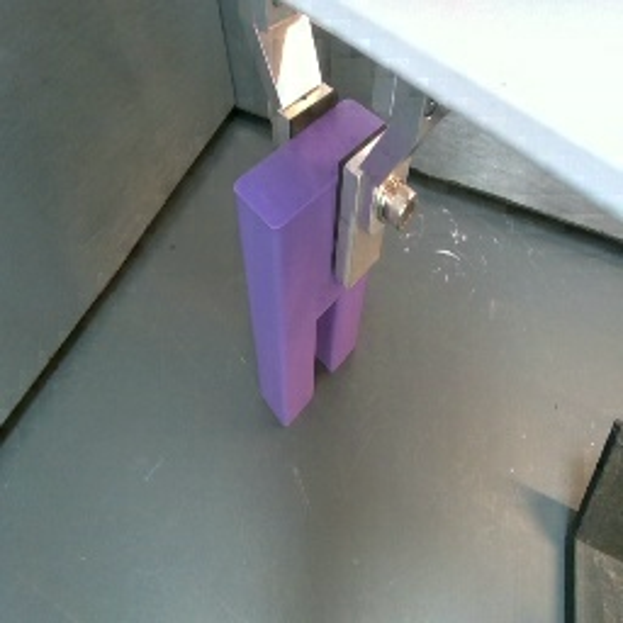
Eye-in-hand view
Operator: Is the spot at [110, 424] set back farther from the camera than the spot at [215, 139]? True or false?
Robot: false
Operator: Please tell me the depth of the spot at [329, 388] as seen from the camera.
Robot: Close to 196mm.
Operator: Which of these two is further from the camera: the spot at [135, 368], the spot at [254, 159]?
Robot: It would be the spot at [254, 159].
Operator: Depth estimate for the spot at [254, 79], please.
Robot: I'd estimate 291mm.
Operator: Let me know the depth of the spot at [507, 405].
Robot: Approximately 192mm.
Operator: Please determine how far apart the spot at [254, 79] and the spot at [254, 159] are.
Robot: That's roughly 51mm.
